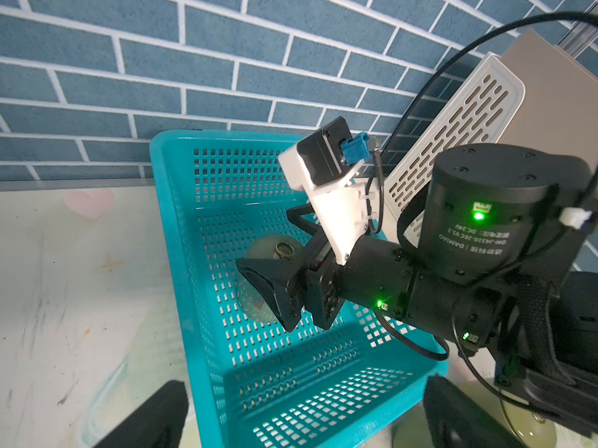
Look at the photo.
Input: Shift needed to aim at the teal basket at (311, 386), excluding any forward motion?
Output: right 0.3 in; down 8.1 in
Input: What is the forward (approach-axis) distance from the jaw tips to the teal basket?
Output: roughly 5.5 in
